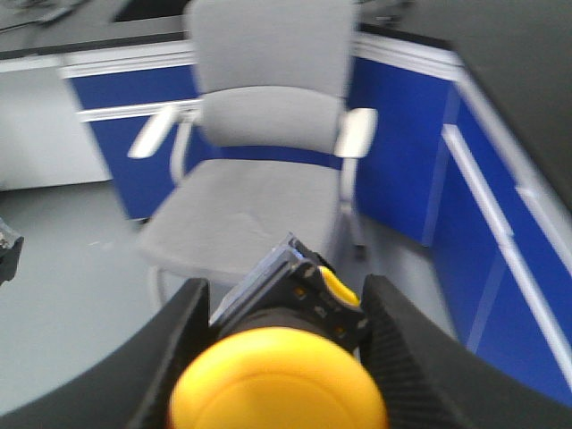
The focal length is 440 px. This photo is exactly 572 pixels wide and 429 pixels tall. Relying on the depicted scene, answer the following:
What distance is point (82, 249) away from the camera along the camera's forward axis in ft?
5.56

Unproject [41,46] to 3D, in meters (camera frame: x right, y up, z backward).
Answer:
(-0.675, 0.435, -1.244)

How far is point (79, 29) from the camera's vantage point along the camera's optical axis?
51.76 inches

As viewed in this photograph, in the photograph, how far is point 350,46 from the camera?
1.06 meters

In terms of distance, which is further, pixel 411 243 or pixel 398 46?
pixel 411 243

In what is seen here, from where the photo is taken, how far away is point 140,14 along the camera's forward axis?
4.642 feet

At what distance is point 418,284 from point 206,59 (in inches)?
37.34

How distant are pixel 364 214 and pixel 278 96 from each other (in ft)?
2.17

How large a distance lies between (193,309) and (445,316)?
4.421 feet

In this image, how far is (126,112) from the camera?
137.2cm

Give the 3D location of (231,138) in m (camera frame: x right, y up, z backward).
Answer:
(-0.156, 0.184, -1.266)

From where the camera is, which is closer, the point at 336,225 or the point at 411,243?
the point at 336,225

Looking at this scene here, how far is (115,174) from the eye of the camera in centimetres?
154.0

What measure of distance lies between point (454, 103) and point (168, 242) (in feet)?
2.46

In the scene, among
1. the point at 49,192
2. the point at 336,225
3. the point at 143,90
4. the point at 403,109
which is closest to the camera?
the point at 336,225

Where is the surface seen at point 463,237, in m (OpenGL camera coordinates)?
(0.432, -0.084, -1.097)

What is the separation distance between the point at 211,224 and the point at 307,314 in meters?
1.00

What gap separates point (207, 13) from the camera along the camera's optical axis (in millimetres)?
1110

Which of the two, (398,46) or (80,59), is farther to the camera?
(80,59)

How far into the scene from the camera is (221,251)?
40.23 inches

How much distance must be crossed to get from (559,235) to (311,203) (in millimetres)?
577

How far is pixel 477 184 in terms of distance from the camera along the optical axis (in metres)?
0.95

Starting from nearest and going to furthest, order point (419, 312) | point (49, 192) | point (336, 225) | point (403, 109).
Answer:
point (419, 312) → point (336, 225) → point (403, 109) → point (49, 192)
